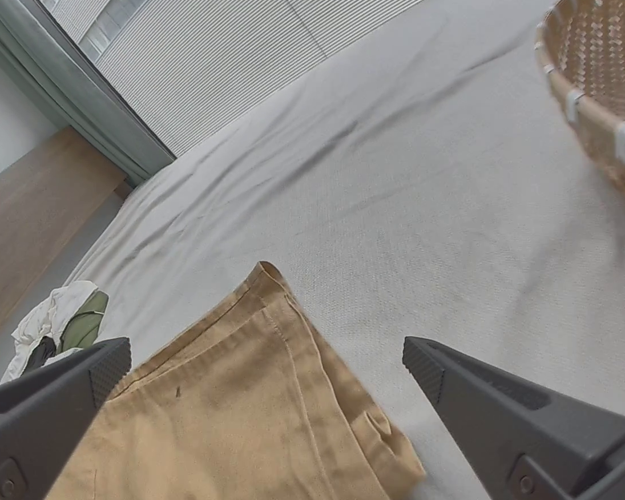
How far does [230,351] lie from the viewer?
0.784ft

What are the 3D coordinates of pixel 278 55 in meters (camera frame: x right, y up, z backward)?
(-0.112, 0.744, -0.981)

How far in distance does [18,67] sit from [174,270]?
1389 millimetres

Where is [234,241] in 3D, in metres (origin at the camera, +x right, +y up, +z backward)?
(-0.100, 0.009, -0.374)

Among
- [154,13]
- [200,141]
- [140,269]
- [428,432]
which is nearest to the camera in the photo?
[428,432]

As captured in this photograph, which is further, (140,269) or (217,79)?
(217,79)

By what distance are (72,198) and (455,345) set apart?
1.357m

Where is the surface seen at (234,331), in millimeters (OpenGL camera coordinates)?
(-66, -73, -254)

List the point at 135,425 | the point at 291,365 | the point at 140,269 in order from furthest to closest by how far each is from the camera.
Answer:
the point at 140,269, the point at 135,425, the point at 291,365

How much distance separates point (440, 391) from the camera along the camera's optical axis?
0.263 feet

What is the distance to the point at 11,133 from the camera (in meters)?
0.796

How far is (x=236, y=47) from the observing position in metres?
0.956

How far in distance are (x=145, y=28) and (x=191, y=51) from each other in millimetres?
234

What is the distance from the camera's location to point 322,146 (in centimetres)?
40.3

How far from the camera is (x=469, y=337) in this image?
158 millimetres

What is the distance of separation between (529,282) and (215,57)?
4.085ft

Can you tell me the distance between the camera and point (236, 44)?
3.106ft

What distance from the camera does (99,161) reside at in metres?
1.124

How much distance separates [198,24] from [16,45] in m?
0.861

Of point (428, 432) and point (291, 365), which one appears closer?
point (428, 432)

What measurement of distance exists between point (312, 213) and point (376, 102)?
21.7 cm

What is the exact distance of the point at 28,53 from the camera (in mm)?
707

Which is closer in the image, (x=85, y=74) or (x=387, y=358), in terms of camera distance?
(x=387, y=358)
